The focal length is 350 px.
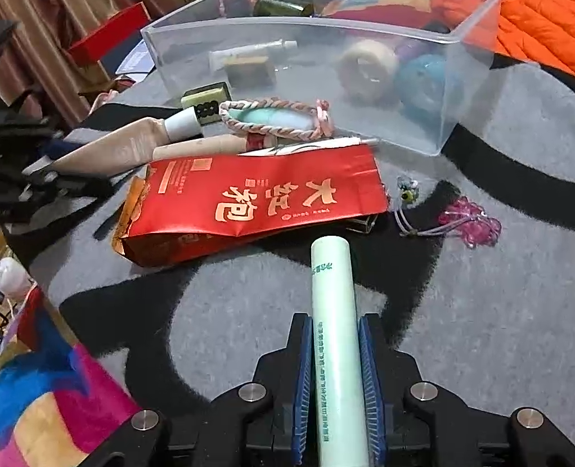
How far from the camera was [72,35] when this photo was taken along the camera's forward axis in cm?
136.0

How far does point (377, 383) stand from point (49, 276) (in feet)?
0.69

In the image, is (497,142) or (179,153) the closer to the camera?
(497,142)

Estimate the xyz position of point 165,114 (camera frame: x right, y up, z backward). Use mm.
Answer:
(-109, 104, -281)

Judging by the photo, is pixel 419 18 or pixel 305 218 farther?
pixel 419 18

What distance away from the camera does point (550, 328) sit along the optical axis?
0.10 m

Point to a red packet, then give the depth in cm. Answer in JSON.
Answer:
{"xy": [252, 205], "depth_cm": 16.2}

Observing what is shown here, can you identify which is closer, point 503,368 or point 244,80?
point 503,368

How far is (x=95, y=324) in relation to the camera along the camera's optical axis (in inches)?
6.10

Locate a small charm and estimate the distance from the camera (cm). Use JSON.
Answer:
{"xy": [407, 191], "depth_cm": 15.6}

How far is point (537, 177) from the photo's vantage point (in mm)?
151

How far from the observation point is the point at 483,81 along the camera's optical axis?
0.702ft

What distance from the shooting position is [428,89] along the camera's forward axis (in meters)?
0.14

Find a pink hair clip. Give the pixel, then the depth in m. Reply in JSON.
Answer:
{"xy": [472, 221], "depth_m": 0.140}

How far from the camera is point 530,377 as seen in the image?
9.7 centimetres

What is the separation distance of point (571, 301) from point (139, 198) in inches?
8.11

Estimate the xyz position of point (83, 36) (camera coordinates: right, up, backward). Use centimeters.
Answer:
(-109.5, 101.2, -136.6)

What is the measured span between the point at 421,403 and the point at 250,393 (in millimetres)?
41

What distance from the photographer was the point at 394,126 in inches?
6.99

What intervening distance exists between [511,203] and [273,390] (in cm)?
14.2

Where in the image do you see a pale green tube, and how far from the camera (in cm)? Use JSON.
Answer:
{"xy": [337, 345], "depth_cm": 10.6}

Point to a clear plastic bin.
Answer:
(449, 92)
